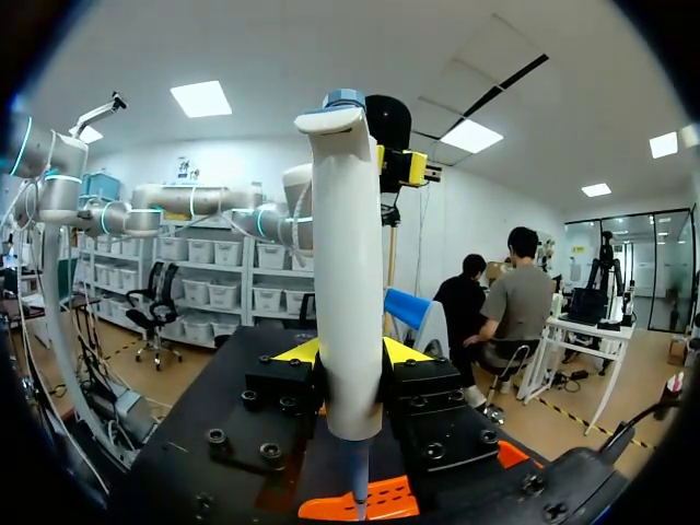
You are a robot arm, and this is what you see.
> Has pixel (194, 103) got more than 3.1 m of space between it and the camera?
Nope
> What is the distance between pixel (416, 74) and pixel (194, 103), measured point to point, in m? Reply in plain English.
The distance from pixel (416, 74) to pixel (194, 103) is 2.19 m.
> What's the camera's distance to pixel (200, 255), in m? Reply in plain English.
The camera is separated from pixel (200, 255) by 1.96 m.
